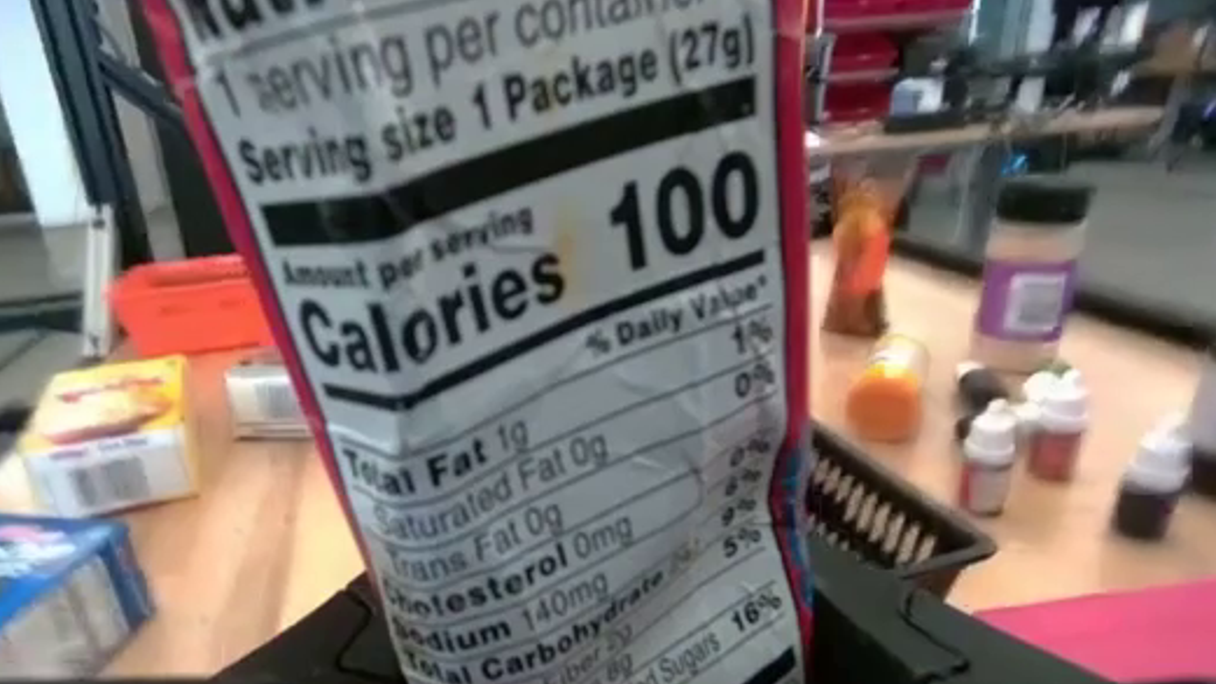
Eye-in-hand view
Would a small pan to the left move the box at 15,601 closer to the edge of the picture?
no
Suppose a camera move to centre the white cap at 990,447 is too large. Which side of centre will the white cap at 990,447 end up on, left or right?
left
